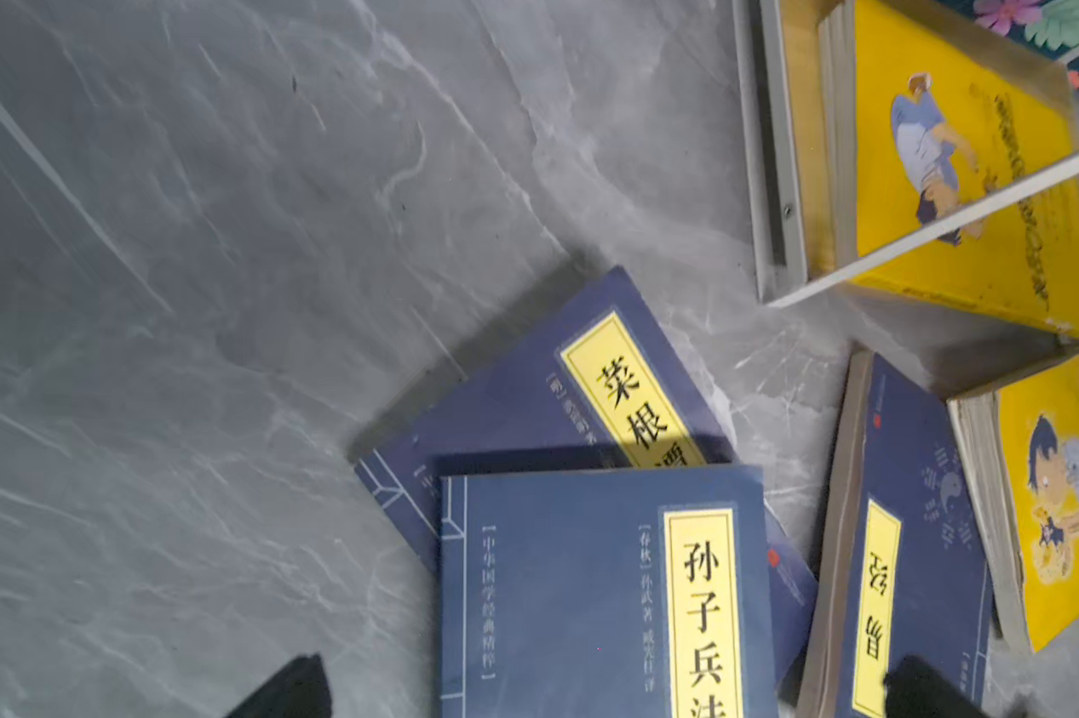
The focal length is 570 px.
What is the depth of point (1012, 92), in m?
0.360
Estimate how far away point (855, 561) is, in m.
0.273
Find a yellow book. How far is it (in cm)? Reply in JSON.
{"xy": [1055, 438], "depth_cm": 35.9}
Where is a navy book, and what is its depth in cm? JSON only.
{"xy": [606, 654], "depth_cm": 21.5}
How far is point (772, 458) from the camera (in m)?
0.293
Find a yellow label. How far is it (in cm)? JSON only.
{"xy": [703, 601], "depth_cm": 23.0}
